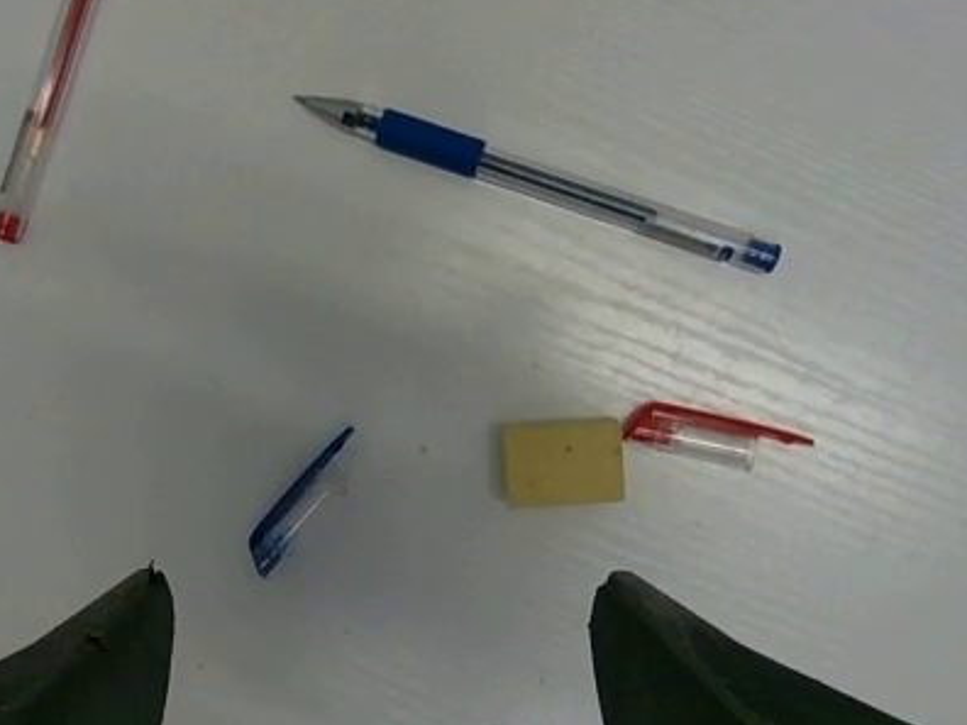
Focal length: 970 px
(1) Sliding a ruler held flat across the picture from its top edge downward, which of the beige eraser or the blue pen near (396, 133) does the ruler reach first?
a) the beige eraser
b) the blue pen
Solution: b
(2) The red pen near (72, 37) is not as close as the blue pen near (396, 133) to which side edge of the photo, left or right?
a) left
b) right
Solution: b
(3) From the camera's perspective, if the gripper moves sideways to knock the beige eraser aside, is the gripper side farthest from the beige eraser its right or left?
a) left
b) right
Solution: a
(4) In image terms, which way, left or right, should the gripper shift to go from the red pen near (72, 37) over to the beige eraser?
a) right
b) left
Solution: a
